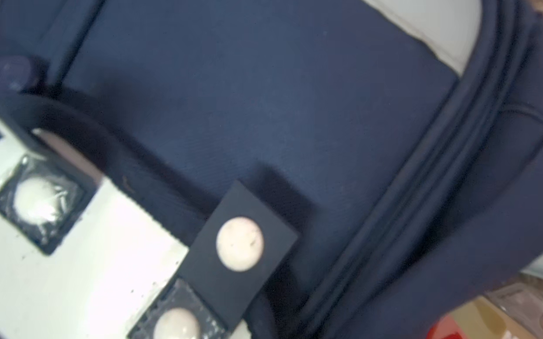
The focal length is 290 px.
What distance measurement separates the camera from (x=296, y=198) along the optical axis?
94mm

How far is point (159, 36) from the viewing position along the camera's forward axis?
0.365 ft

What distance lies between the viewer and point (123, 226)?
10.0 centimetres

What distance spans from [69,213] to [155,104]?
0.042 meters

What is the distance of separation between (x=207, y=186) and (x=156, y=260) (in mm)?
26

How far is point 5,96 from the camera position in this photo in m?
0.108

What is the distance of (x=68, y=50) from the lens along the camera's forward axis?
11.4cm

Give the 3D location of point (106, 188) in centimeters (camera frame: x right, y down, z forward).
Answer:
(-5.2, 0.6, 10.2)

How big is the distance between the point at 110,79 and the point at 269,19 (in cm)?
5.8

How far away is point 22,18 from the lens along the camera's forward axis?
123mm

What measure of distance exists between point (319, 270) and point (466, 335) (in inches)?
3.06

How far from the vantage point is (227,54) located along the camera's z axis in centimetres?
10.5

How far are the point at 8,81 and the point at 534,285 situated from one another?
0.218 m

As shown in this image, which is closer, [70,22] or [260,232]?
[260,232]

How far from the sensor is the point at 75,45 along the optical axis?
0.375 feet

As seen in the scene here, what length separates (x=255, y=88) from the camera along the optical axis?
0.101 m

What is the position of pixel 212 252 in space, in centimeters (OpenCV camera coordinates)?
(-1.7, 2.3, 9.1)

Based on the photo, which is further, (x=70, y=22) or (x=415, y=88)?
(x=70, y=22)

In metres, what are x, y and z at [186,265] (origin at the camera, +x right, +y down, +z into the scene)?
(-0.025, 0.027, 0.092)

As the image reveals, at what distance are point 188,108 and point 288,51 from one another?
3.8cm

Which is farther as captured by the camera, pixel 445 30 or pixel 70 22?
pixel 70 22
